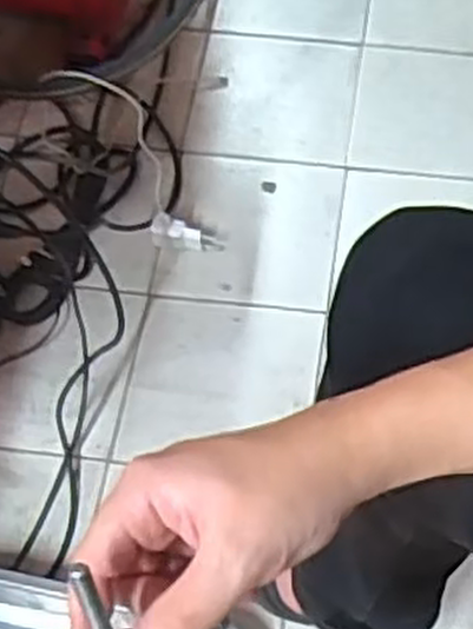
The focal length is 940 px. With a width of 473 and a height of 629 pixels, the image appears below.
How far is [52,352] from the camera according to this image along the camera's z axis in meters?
1.06

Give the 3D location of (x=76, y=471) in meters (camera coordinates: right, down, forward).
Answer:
(-0.164, 0.164, 0.990)

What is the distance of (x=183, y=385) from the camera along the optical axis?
1037 millimetres

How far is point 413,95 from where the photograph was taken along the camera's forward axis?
122.2cm

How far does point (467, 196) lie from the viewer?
115.1 cm

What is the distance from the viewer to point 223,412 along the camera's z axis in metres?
1.02

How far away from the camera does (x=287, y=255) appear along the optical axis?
1104 mm

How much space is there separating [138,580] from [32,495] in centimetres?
64.3

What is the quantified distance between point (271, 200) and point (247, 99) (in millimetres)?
164

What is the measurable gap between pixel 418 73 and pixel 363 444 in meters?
0.98

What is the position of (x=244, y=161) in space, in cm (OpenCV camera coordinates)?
(1.2, -18.4, 117.5)

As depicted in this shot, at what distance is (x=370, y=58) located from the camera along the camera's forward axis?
1258 mm

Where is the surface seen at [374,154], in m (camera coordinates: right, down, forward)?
(0.170, -0.194, 1.164)

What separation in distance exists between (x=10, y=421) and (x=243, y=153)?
42.6 centimetres

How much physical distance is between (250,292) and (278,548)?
75.1 cm

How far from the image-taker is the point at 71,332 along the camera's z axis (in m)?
1.06

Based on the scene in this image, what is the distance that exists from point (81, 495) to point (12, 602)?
0.438ft

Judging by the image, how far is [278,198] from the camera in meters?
1.15
